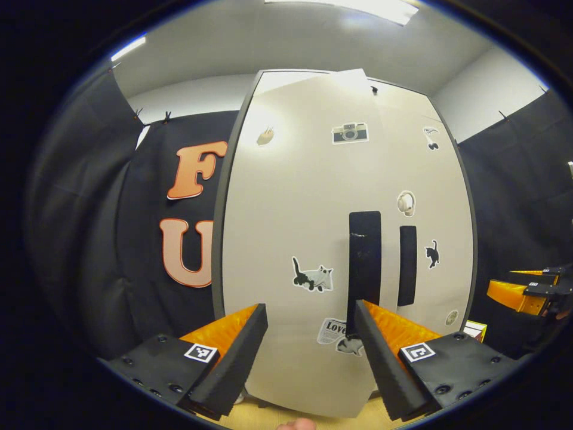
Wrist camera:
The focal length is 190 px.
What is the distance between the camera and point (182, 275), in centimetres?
roughly 78.3 cm
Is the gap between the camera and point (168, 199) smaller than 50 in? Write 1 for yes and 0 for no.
1
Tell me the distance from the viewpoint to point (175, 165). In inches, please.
roughly 33.9 in
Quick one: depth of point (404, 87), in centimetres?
roughly 39.5 cm
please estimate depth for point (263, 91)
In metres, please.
roughly 0.382 m
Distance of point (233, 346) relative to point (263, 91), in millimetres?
roughly 526 mm
